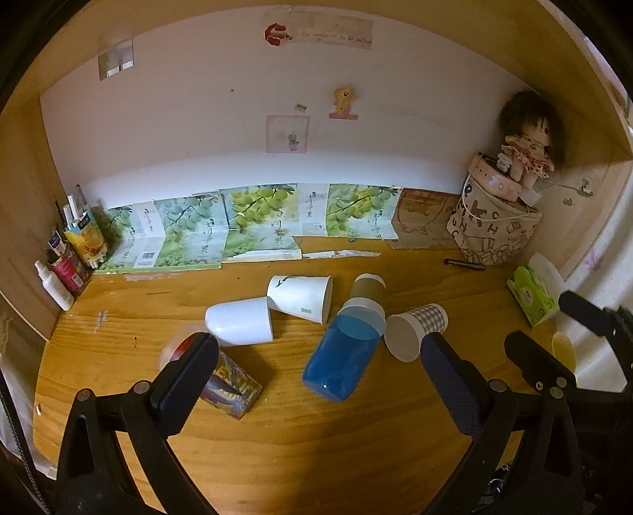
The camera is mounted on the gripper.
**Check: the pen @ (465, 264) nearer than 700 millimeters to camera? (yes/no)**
Yes

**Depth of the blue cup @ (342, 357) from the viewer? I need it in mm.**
About 276 millimeters

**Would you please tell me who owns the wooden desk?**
Sorry, the photo can't show that.

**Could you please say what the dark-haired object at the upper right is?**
It is a doll with dark, fluffy hair.

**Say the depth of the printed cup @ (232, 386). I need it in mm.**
About 232 millimeters

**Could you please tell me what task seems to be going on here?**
Possibly gathering or stacking cups

